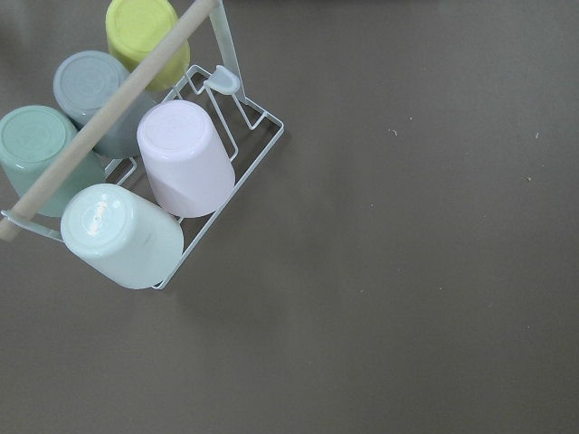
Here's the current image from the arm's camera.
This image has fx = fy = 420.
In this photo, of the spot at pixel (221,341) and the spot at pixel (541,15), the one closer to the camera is the spot at pixel (221,341).
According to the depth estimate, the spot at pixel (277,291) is 17.7 in from the camera.
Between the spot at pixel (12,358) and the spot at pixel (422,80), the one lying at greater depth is the spot at pixel (422,80).
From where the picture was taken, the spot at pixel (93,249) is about 11.5 in away.
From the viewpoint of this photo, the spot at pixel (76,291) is 17.6 in away.
